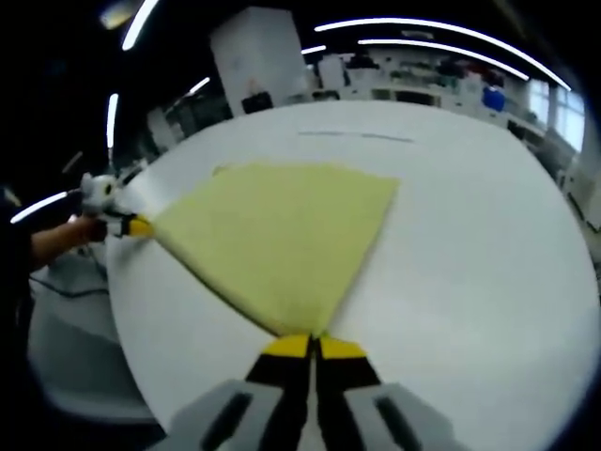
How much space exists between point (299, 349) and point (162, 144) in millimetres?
6156

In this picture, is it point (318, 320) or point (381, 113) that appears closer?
point (318, 320)

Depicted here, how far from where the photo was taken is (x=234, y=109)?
2632mm

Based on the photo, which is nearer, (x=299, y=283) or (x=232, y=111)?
(x=299, y=283)

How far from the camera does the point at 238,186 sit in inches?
11.01

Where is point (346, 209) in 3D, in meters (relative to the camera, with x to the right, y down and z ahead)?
(0.038, -0.031, 0.193)

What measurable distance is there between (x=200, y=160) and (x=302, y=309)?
2.065ft

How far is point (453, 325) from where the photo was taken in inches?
4.10

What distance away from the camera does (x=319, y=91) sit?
208.4cm

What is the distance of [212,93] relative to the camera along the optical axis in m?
3.416

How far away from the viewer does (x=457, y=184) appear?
206 mm

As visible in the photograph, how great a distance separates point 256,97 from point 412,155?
9.007ft

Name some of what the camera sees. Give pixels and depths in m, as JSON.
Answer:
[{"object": "garment", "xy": [282, 230], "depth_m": 0.191}]

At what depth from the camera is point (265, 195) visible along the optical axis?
24.2 centimetres

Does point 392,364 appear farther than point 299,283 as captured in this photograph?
No

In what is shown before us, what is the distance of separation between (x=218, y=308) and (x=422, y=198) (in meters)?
0.244

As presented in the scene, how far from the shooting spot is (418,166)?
0.249 m

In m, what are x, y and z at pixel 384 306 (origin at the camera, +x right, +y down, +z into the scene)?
(0.055, 0.048, 0.131)
